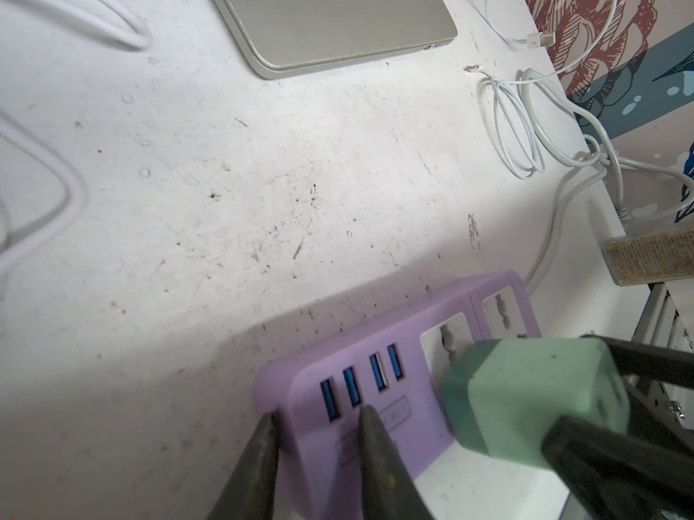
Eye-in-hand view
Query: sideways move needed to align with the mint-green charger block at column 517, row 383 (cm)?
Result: Right 6.8 cm
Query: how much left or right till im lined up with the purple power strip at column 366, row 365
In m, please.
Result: Right 0.018 m
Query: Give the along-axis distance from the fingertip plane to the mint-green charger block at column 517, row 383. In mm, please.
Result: 7 mm
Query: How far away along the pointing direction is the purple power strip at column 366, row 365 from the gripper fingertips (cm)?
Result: 1.3 cm
